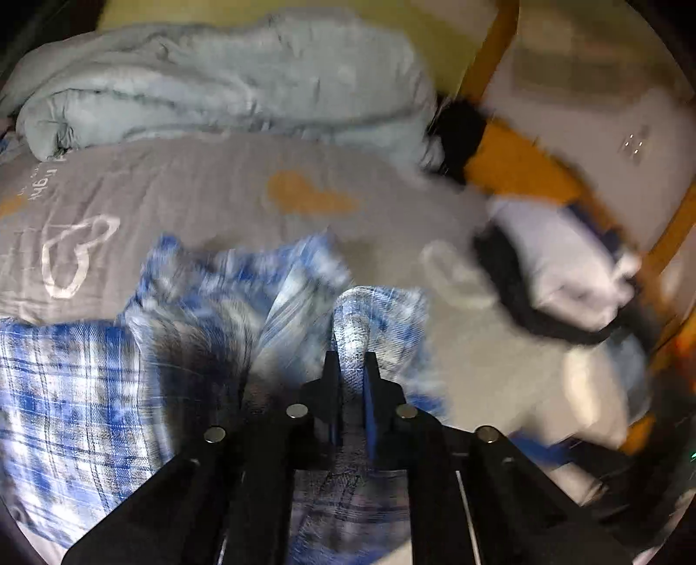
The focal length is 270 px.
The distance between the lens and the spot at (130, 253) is 207 millimetres.
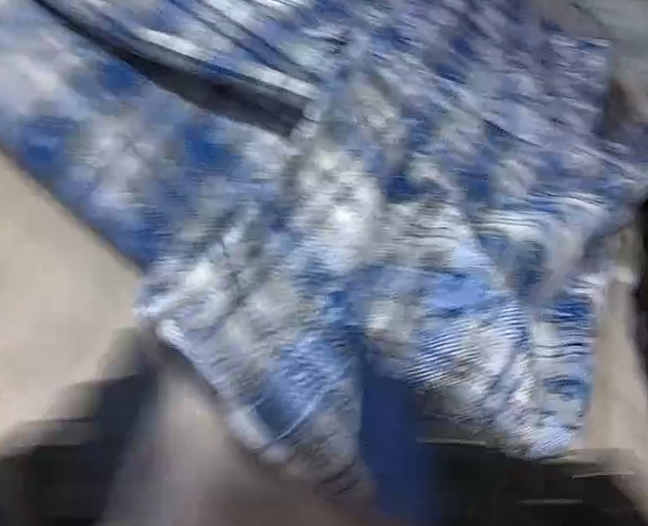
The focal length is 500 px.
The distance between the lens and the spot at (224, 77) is 202 millimetres.
